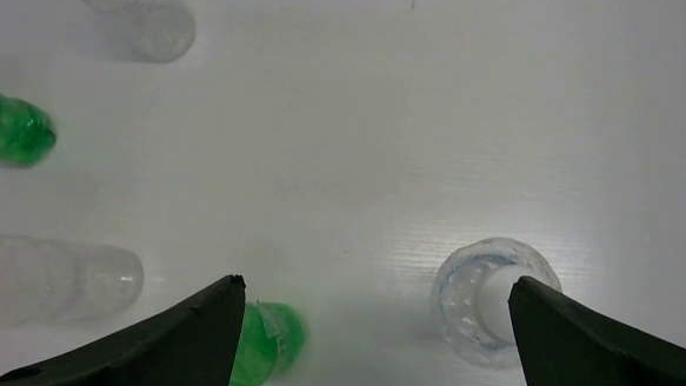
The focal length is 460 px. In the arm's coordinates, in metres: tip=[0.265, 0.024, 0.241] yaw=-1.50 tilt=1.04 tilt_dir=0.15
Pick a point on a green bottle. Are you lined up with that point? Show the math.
Green bottle: at (27, 134)
Going straight down, the gripper lands at: (415, 295)
Error right in the image ≈ -0.360 m
Error up in the image ≈ 0.149 m
Image right, in the arm's axes = (cos(yaw), sin(yaw)) = (cos(-1.50), sin(-1.50)) = (0.071, -0.997)
Image up, in the arm's axes = (-sin(yaw), cos(yaw)) = (0.997, 0.071)
Move = error right × image right + error up × image up = -0.360 × (0.071, -0.997) + 0.149 × (0.997, 0.071) = (0.123, 0.369) m
New position = tip + move = (0.265, 0.024) + (0.123, 0.369) = (0.388, 0.393) m
Length of the move = √(0.123² + 0.369²) = 0.389 m
Lined up (within 0.02 m)? 0.389 ≥ 0.02, so no
